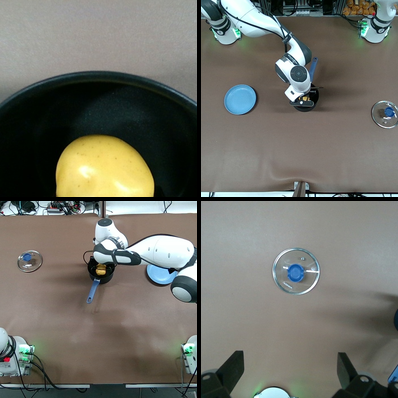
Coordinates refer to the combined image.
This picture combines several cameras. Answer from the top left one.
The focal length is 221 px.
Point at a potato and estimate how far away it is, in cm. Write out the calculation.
Position in the image: (105, 191)
Opposite edges: (55, 192), (153, 192)
Apparent span = 153 - 55 = 98 px
Physical span ~ 6.2 cm
Depth = focal length * physical span / apparent span = 221 * 6.2 / 98 = 14.0 cm
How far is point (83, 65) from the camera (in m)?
0.188
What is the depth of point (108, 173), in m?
0.133
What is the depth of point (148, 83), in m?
0.103
